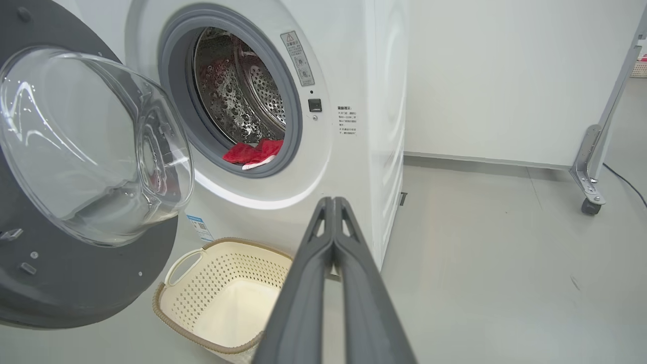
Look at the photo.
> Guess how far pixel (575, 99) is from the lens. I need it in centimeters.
The camera is 66.1 centimeters from pixel (575, 99).
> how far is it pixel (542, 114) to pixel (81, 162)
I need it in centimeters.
The distance is about 105.8 centimeters.
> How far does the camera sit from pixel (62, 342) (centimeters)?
It's 57.1 centimeters away.
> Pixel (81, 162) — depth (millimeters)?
Around 256 millimeters.
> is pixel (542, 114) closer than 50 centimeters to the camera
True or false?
false
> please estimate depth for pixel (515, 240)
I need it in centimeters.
66.2 centimeters, roughly.
